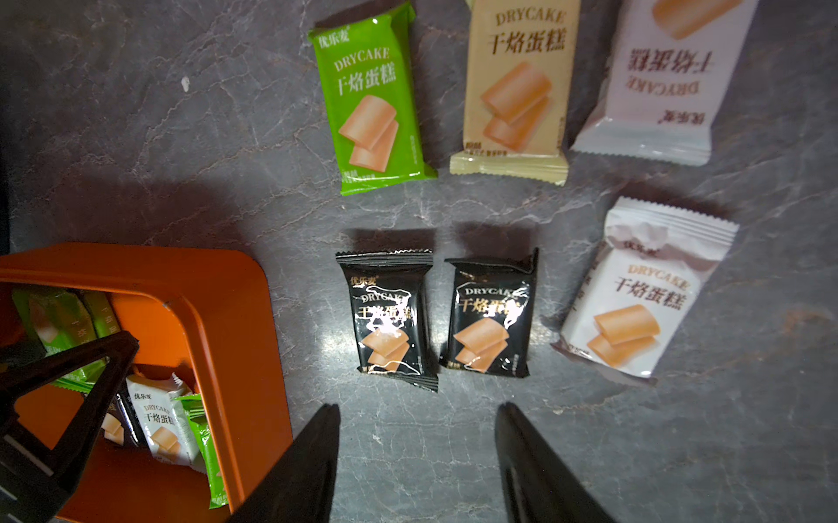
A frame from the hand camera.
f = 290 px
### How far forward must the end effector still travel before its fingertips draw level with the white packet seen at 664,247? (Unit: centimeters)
6.4cm.

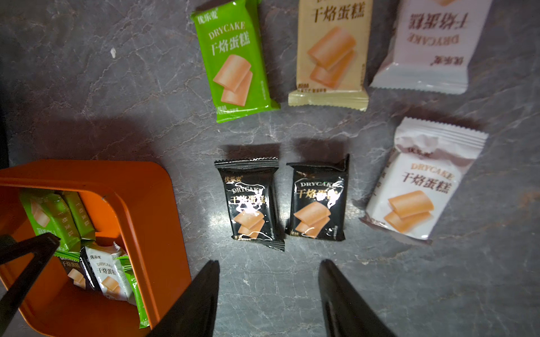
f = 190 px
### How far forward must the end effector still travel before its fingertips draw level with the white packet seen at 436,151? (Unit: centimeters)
5.9cm.

